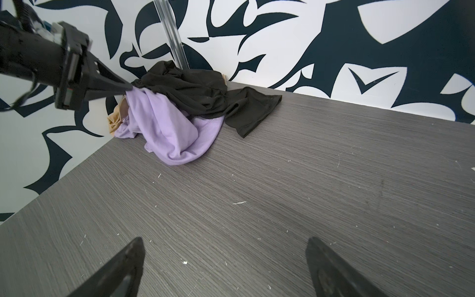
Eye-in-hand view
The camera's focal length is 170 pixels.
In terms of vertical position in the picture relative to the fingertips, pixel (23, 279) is further down.
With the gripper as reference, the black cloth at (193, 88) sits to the left.
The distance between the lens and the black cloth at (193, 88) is 46.2 cm.
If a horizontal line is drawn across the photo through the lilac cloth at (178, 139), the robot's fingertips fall below it.
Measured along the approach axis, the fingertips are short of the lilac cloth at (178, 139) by 25.6 cm.
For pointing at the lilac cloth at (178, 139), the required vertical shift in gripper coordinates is down.
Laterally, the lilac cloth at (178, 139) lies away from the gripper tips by 9.6 cm to the left.
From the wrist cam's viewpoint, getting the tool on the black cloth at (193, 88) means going up.
